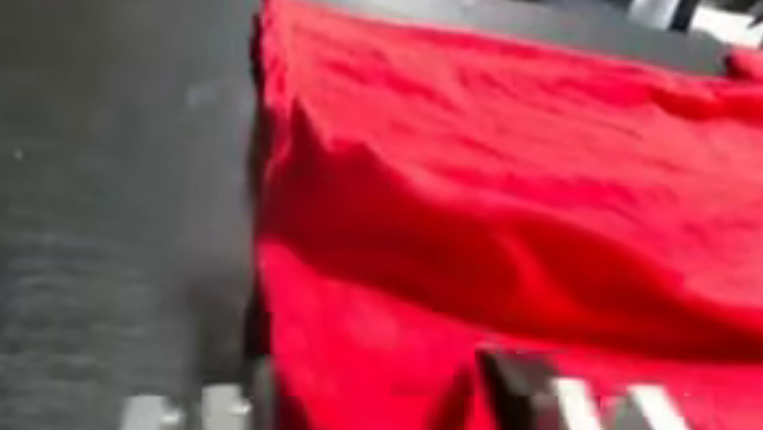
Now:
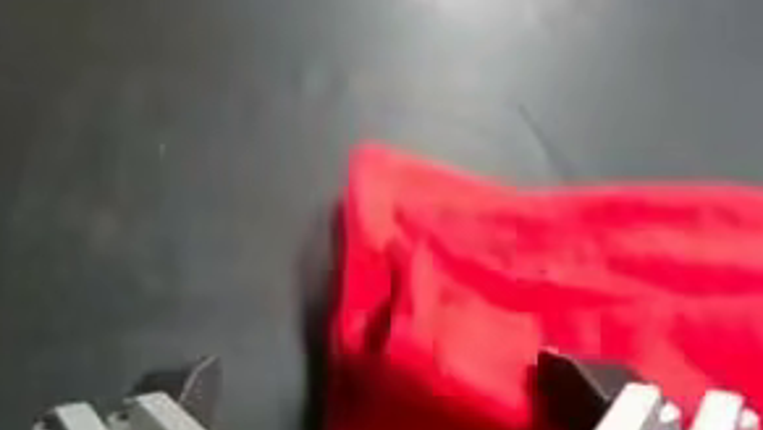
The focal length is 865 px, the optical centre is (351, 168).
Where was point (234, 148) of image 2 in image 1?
[103, 156]
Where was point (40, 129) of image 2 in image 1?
out of view
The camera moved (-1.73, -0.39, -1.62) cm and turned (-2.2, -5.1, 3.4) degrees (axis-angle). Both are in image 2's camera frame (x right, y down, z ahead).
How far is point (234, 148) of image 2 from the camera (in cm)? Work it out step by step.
In image 1: (103, 156)
Lens distortion: small
Without the rotation = (103, 156) rotated by (2.2, 5.1, -3.4) degrees = (183, 136)
Parallax in x = 183 − 234 = -51 px
Pixels from centre = 183 − 351 = -168 px
Depth = (focal length × move right − pixels from centre × move ahead) ÷ parallax = (865 × (-1.73) − (-168) × (-1.62)) ÷ (-51) = (-1496.45 − 272.16) ÷ (-51) = -1768.61 ÷ (-51) = 34.7 cm
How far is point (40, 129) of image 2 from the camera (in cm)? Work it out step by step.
In image 1: out of view, so can't triangulate
Depth ≈ 33.3 cm
